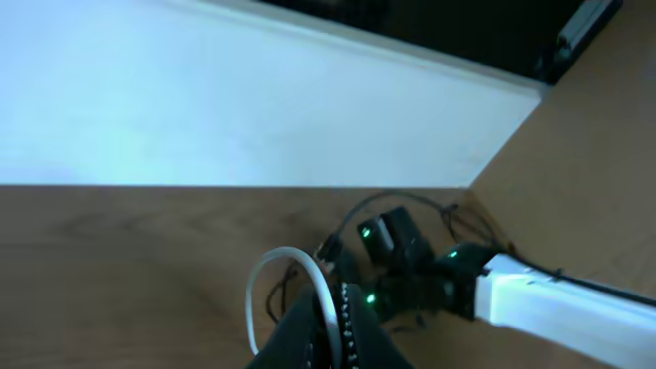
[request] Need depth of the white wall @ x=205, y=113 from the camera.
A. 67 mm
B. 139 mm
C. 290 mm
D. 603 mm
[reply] D
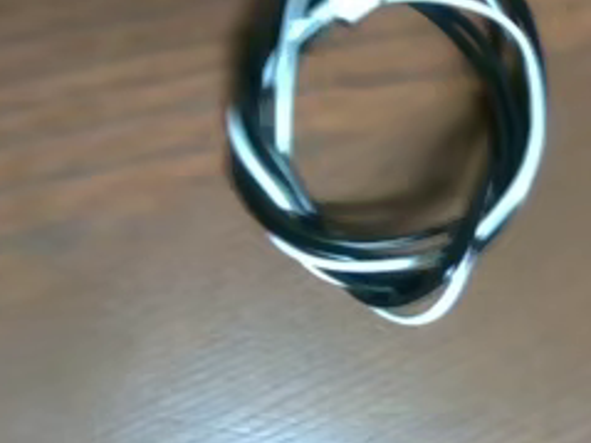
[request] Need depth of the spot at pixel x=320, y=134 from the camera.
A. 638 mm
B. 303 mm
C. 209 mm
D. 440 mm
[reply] B
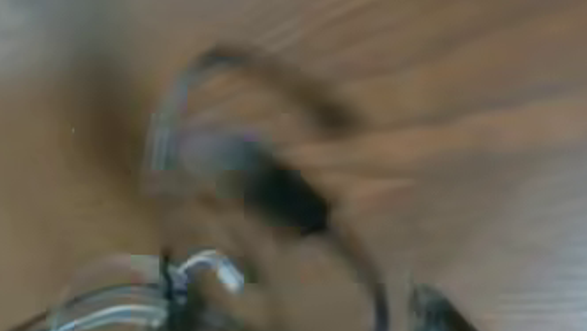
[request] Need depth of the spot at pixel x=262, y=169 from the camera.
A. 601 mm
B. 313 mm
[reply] B
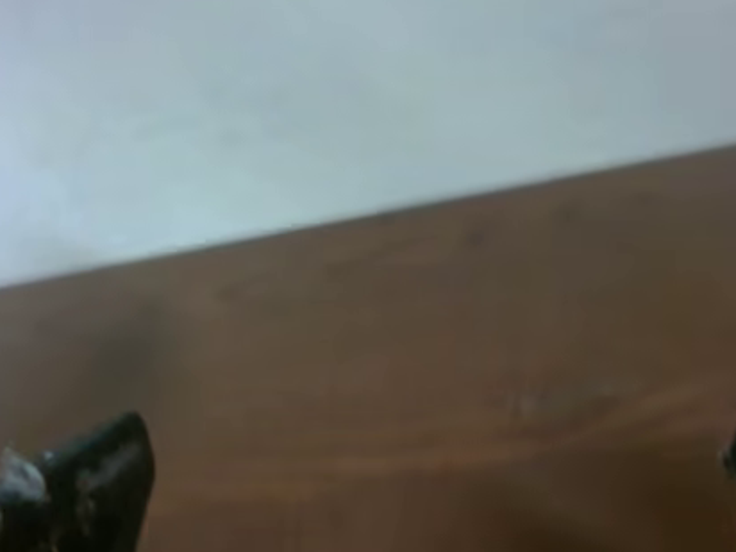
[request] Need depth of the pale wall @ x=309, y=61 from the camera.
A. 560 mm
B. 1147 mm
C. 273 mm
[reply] A
